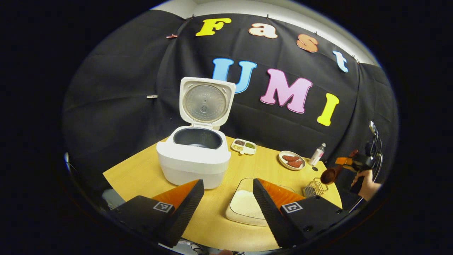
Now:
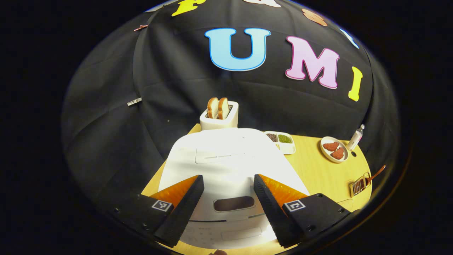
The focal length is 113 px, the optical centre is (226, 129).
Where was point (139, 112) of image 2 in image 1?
[153, 105]
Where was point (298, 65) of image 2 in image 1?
[271, 93]
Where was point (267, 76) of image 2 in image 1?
[246, 99]
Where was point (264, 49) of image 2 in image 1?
[249, 78]
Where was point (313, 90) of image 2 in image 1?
[281, 114]
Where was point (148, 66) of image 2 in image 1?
[169, 74]
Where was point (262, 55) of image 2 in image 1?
[246, 84]
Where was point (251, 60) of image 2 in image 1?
[238, 86]
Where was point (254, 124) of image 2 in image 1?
[232, 134]
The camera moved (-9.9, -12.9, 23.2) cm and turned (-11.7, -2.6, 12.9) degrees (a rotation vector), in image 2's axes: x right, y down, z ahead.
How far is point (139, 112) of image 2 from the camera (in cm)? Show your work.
Match in image 1: (153, 105)
Lens distortion: too large to triangulate
Depth by eye ≈ 60.3 cm
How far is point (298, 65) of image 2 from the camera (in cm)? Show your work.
Match in image 1: (271, 93)
Lens distortion: too large to triangulate
Depth by eye ≈ 39.1 cm
